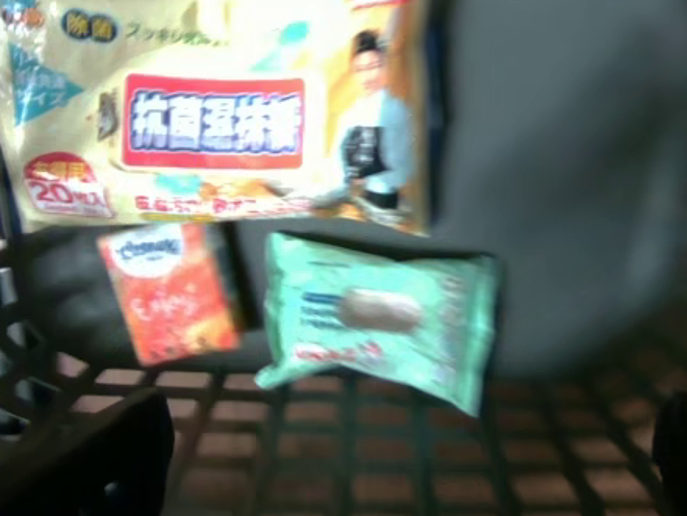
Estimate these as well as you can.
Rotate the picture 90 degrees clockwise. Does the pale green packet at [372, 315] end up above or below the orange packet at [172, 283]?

below

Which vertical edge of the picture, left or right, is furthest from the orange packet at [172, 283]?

right

